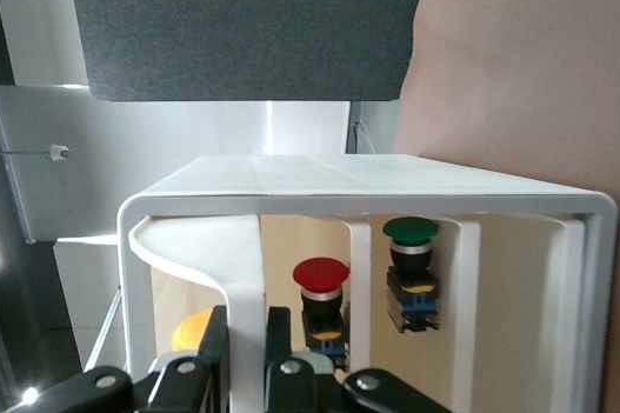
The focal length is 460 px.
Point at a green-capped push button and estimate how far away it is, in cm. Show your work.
Pixel: (410, 231)
Edges: (382, 231), (437, 231)
Size in pixels = 437 − 382 = 55 px
Actual size ≈ 3.7 cm
Depth = focal length × actual size ÷ size in pixels = 460 × 3.7 ÷ 55 = 30.9 cm
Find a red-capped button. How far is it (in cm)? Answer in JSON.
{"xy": [320, 274], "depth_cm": 32.0}
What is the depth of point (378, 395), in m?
0.10
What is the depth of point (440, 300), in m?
0.32
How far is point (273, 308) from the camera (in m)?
0.16
